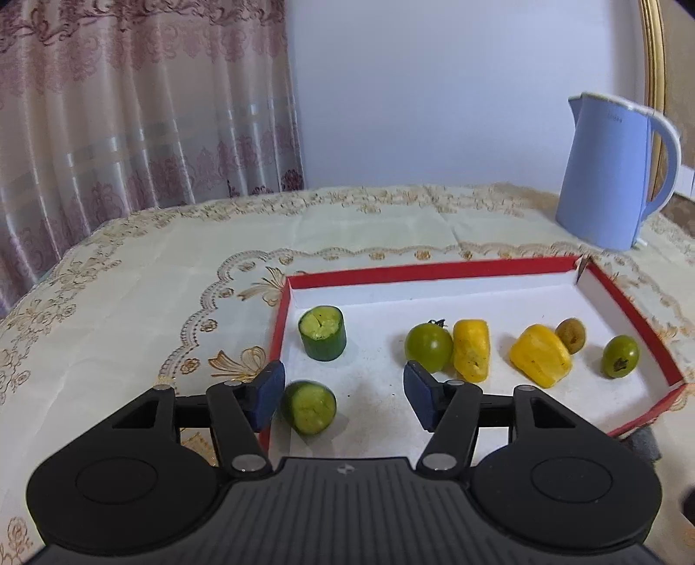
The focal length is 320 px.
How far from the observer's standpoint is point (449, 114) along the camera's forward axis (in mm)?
941

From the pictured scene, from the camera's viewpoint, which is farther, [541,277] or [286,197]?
[286,197]

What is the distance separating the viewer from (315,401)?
176mm

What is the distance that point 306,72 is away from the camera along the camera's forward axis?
3.397ft

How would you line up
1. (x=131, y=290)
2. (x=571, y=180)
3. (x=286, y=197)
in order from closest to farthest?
(x=131, y=290)
(x=571, y=180)
(x=286, y=197)

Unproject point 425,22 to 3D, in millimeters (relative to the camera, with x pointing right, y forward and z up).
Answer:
(261, 772, 868)

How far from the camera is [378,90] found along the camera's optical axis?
0.988 metres

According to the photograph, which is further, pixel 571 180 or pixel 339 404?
pixel 571 180

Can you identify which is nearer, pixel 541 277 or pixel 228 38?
pixel 541 277

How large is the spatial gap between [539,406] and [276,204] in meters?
0.513

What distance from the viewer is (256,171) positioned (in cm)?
113.8

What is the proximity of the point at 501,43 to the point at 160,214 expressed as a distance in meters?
1.067

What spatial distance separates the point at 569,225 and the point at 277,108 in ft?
3.652

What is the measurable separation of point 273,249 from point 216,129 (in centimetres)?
75.8

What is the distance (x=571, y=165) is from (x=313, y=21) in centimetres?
105.6

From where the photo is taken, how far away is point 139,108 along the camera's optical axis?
661 mm

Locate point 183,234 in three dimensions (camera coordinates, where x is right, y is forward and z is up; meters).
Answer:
(-0.253, 0.462, 0.085)

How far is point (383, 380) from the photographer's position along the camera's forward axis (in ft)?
0.735

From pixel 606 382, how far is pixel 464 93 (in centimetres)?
100.6

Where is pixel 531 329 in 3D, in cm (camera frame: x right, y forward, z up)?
(14.0, 21.3, -3.0)

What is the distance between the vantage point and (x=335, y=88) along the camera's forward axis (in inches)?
40.91

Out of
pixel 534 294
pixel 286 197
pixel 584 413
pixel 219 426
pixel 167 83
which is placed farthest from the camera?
pixel 167 83

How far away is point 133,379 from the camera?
0.230 metres
